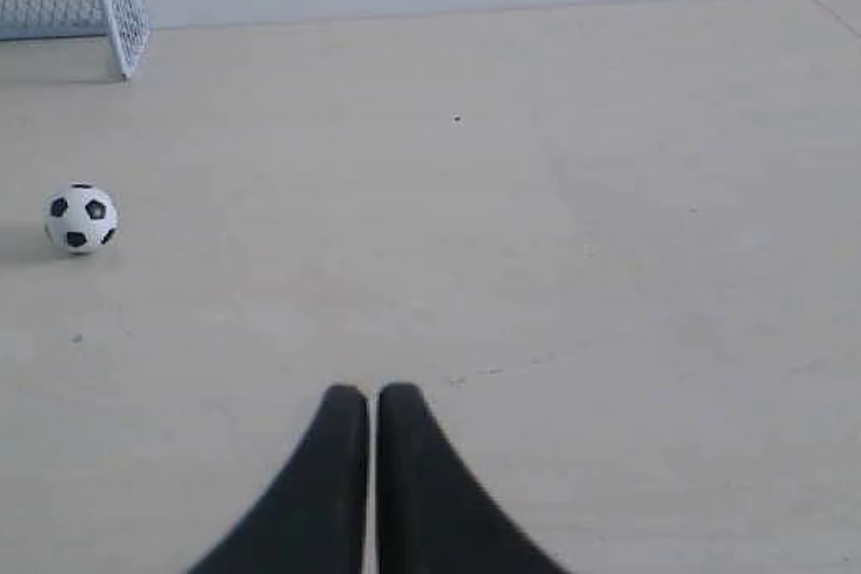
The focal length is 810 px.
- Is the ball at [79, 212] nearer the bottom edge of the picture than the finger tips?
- No.
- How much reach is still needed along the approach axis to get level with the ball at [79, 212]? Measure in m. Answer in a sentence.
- Ignoring sideways offset, the ball at [79, 212] is ahead of the fingertips along the gripper's pointing direction by 0.288m.
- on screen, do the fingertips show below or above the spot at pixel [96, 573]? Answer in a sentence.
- In the photo, the fingertips are above the spot at pixel [96, 573].
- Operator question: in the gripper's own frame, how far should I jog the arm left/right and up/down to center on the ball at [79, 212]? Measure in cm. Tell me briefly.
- Shift 14.9cm to the left and 6.7cm down.
